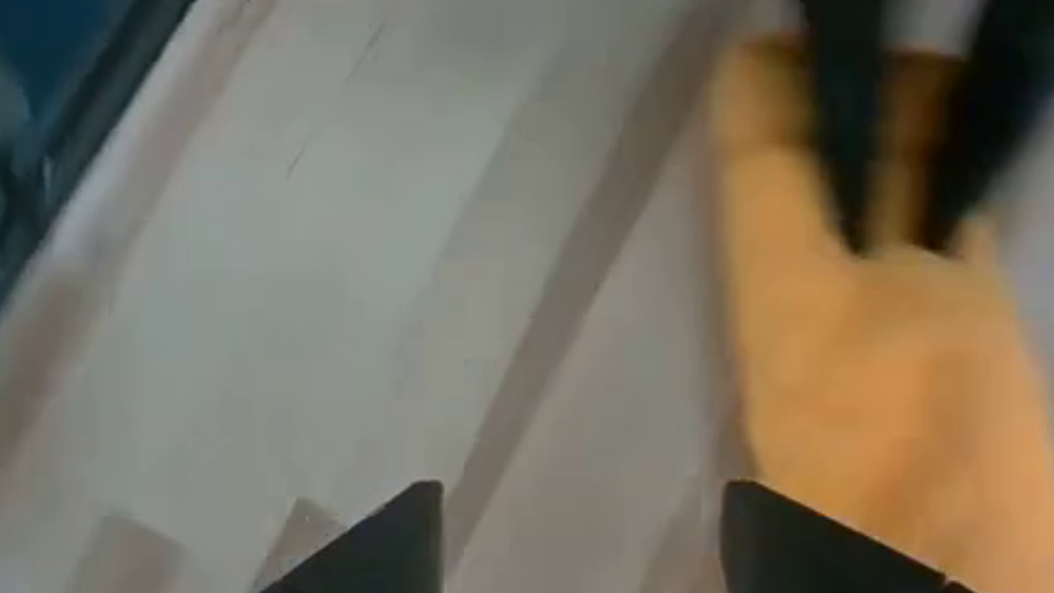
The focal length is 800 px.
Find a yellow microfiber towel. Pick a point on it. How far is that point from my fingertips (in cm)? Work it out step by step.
Where the fingertips would meet: pixel (584, 509), depth ≈ 10.9 cm
Yellow microfiber towel: pixel (902, 431), depth ≈ 20.3 cm
Ahead = object depth - fingertip depth = 20.3 - 10.9 = 9.4 cm
Right of the fingertips ≈ 9.0 cm
Down from the fingertips ≈ -0.4 cm
Total distance = sqrt(ahead^2 + right^2 + down^2) = sqrt(9.4^2 + 9.0^2 + (-0.4)^2) = 13.0 cm
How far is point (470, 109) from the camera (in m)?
0.246
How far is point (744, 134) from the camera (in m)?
0.215
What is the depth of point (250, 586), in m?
0.224
